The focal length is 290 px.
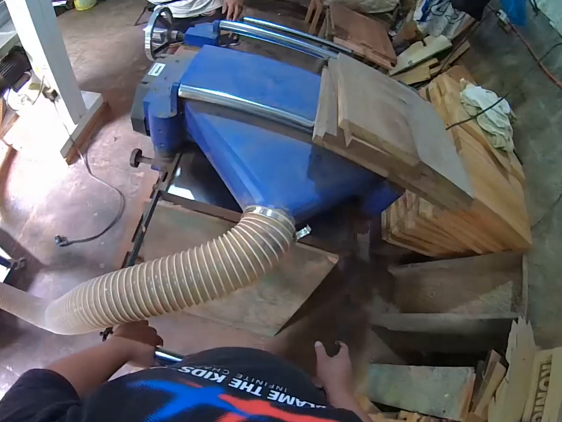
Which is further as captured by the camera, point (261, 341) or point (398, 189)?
point (261, 341)

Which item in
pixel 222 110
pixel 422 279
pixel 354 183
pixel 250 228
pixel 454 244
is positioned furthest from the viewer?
pixel 422 279

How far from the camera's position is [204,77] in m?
0.66

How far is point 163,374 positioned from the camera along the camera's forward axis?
24.7 centimetres

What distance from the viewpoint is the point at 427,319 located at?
1330mm

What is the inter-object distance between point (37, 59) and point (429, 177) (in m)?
1.67

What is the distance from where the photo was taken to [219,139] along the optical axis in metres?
0.59

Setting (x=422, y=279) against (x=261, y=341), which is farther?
(x=261, y=341)

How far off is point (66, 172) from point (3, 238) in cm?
58.7

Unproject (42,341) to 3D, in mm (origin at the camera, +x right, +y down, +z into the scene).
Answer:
(-1143, 628, 959)

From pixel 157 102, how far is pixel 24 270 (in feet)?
4.31

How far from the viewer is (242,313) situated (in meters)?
1.28

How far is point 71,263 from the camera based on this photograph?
123.9 cm

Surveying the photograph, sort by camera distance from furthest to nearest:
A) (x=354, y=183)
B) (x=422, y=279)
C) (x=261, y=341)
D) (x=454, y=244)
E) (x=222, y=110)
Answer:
1. (x=261, y=341)
2. (x=422, y=279)
3. (x=454, y=244)
4. (x=354, y=183)
5. (x=222, y=110)

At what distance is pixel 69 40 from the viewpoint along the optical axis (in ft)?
6.68

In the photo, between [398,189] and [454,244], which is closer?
[398,189]

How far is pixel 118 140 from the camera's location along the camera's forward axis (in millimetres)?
1648

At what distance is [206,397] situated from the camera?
232 millimetres

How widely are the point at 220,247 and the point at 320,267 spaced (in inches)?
25.70

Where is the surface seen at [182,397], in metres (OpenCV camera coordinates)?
(-0.082, 0.170, 0.215)

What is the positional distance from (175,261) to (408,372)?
125.7 cm

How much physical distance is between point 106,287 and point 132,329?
0.14 metres

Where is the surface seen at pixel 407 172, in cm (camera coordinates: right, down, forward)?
(25.1, -7.9, 53.4)
